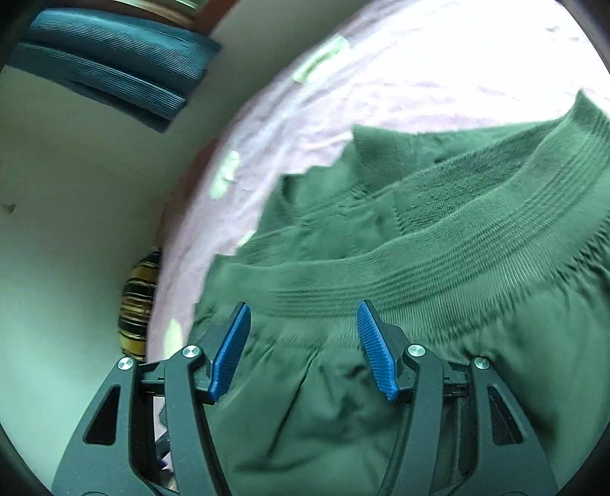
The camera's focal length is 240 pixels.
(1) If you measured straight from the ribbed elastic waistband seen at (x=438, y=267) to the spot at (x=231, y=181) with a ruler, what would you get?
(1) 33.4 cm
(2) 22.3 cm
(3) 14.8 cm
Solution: 1
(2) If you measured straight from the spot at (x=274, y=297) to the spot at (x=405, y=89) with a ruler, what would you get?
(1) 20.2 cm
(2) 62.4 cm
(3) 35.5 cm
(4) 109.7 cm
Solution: 1
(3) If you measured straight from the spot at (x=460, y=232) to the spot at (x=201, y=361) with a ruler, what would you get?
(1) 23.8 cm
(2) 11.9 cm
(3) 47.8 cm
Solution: 2
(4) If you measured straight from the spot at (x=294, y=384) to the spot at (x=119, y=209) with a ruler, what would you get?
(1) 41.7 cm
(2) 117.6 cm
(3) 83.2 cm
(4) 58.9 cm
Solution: 2
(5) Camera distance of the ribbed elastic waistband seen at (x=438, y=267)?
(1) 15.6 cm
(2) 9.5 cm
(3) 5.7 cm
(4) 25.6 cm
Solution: 2
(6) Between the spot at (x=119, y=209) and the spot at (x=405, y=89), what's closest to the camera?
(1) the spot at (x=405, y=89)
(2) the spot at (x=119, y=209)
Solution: 1
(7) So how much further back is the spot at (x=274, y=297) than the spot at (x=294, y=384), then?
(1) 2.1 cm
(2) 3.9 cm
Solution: 2
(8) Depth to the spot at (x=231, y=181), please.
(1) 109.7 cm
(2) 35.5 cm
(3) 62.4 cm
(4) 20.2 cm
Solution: 2
